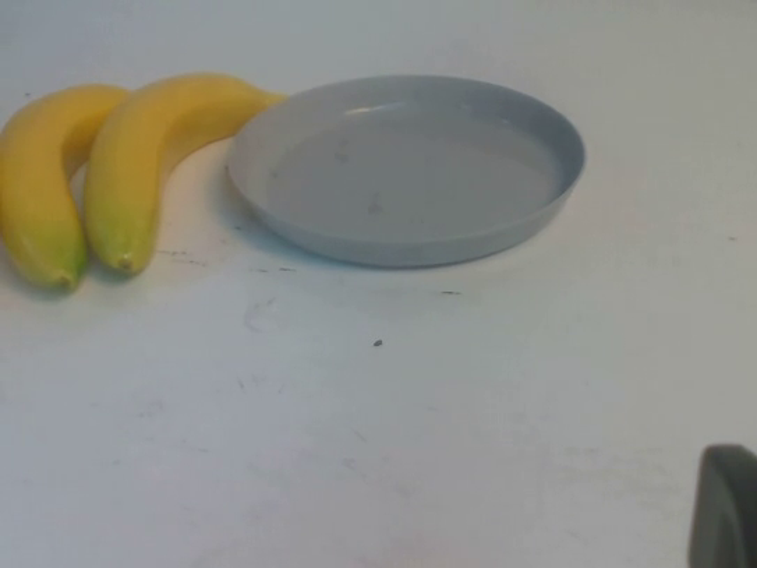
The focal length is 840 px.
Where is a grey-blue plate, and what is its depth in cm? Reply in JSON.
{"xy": [382, 170], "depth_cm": 46.3}
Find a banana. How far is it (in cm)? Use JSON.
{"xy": [184, 112], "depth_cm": 45.2}
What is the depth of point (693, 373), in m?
0.349
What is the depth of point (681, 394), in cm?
34.0
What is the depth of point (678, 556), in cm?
28.1
